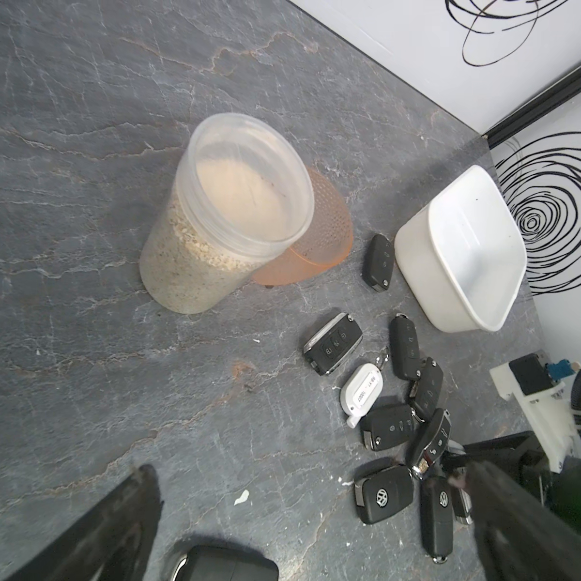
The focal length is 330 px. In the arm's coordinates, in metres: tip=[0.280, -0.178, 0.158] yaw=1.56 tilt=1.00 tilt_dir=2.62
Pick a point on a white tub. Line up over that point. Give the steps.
White tub: at (419, 272)
Going straight down, the gripper lands at: (169, 449)
Gap right in the image ≈ 0.245 m
Gap up in the image ≈ 0.170 m
Image right, in the arm's axes = (cos(yaw), sin(yaw)) = (cos(1.56), sin(1.56)) = (0.011, 1.000)
Image up, in the arm's axes = (-sin(yaw), cos(yaw)) = (-1.000, 0.011)
Move = gap right · image right + gap up · image up = 0.245 · (0.011, 1.000) + 0.170 · (-1.000, 0.011) = (-0.167, 0.247) m
New position = tip + move = (0.280, -0.178) + (-0.167, 0.247) = (0.113, 0.069) m
Length of the move = √((-0.167)² + 0.247²) = 0.298 m
Lined up to begin with (within 0.02 m)? 0.298 ≥ 0.02, so no
